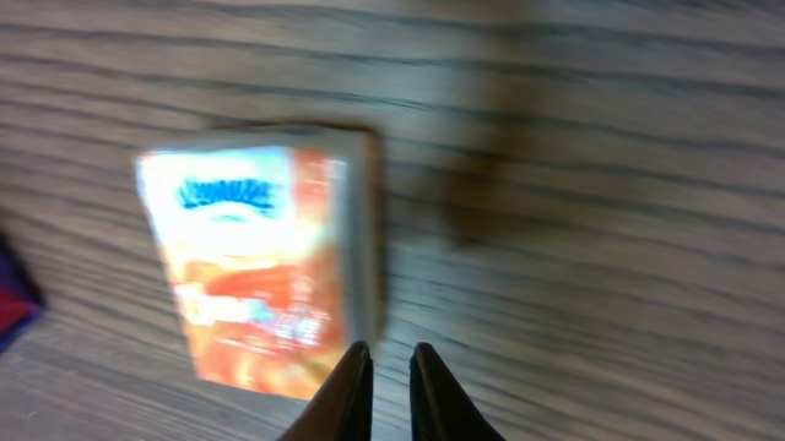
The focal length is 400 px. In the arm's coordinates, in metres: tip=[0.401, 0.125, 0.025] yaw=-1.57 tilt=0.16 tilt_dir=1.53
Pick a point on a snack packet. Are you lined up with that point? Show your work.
Snack packet: at (254, 194)
Going straight down, the gripper lands at: (405, 289)
Gap right in the image ≈ -0.033 m
Gap up in the image ≈ 0.038 m
Image right, in the arm's axes = (cos(yaw), sin(yaw)) = (cos(-1.57), sin(-1.57)) = (0.001, -1.000)
Image up, in the arm's axes = (-sin(yaw), cos(yaw)) = (1.000, 0.001)
Move = gap right * image right + gap up * image up = -0.033 * (0.001, -1.000) + 0.038 * (1.000, 0.001) = (0.038, 0.033) m
New position = tip + move = (0.401, 0.125) + (0.038, 0.033) = (0.439, 0.158) m
Distance to move = sqrt(0.038^2 + 0.033^2) = 0.050 m
Lined up (within 0.02 m)? 0.050 >= 0.02, so no
